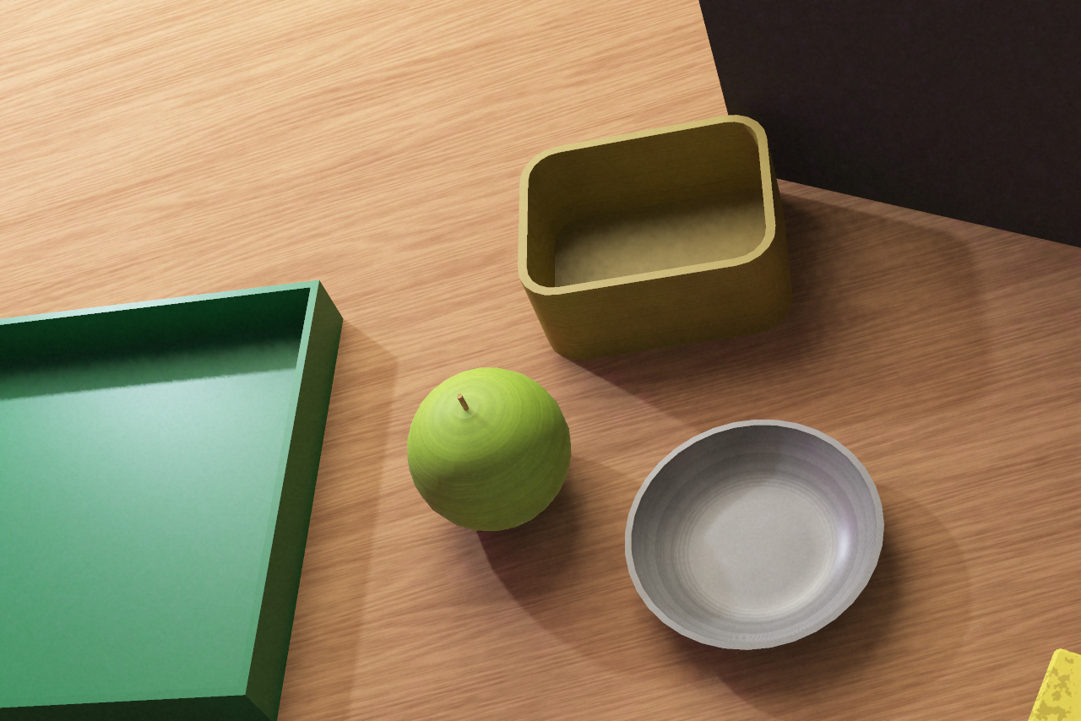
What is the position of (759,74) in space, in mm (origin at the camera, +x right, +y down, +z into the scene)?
(106, -139, 786)

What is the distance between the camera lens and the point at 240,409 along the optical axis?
0.855m

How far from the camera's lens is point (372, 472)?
2.665 feet

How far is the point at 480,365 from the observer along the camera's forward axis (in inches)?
32.77

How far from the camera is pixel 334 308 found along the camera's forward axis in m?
0.864

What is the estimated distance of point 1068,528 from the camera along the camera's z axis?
69.5 centimetres

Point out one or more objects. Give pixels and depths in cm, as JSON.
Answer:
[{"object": "bin", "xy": [653, 228], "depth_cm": 84.9}]

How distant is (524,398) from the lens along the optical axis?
2.408 feet

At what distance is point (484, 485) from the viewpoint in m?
0.722

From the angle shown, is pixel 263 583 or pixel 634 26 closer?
pixel 263 583

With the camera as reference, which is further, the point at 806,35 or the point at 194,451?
the point at 194,451

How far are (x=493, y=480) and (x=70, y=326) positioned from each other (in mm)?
301

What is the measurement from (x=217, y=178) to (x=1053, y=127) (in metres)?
0.488

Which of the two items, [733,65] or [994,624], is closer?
[994,624]

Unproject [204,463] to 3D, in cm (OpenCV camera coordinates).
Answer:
(-17.4, 5.3, 84.1)

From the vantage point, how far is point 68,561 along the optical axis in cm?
82.8

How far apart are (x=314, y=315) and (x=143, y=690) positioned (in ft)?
0.672

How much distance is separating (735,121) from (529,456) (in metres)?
0.207
